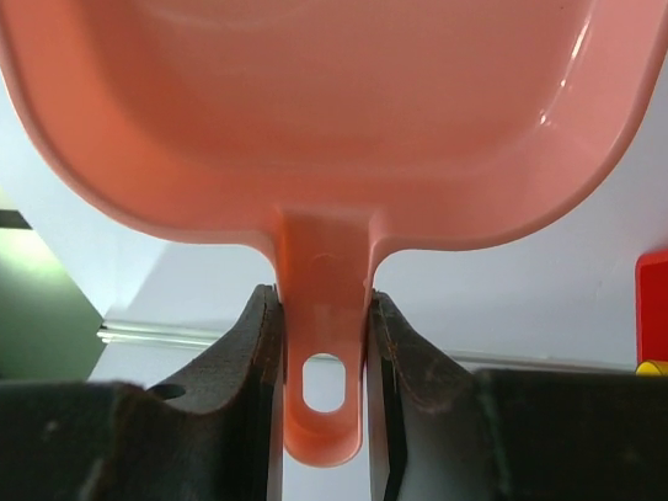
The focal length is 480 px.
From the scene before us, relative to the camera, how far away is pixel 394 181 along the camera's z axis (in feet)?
0.422

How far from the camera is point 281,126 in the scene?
12.4 centimetres

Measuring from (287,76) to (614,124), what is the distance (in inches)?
2.96

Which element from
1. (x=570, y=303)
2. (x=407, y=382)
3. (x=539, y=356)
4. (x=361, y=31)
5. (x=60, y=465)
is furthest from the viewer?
(x=539, y=356)

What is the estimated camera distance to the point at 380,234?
118mm

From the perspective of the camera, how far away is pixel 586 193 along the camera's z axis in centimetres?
10.8

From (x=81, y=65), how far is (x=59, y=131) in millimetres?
17

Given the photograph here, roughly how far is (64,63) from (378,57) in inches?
2.87

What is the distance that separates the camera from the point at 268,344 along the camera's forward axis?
0.326 feet

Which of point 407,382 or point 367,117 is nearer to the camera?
point 407,382

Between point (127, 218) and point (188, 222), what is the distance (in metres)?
0.014

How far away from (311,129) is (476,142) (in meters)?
0.044

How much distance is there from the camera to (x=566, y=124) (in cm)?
11.7

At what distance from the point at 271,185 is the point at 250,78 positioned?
2.7 cm

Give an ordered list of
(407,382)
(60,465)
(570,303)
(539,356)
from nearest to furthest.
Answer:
(60,465), (407,382), (570,303), (539,356)

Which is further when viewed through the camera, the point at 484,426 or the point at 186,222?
the point at 186,222

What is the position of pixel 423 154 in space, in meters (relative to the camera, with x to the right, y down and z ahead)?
(0.024, -0.026, 0.128)

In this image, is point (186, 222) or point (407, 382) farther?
point (186, 222)

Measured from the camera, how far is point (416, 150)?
128 millimetres

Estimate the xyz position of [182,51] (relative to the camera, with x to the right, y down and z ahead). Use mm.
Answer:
(-36, -47, 113)

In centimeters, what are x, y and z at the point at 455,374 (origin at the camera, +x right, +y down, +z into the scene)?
(2.0, 2.1, 8.1)

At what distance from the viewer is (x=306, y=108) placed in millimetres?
121

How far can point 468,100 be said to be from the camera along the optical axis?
0.393 ft
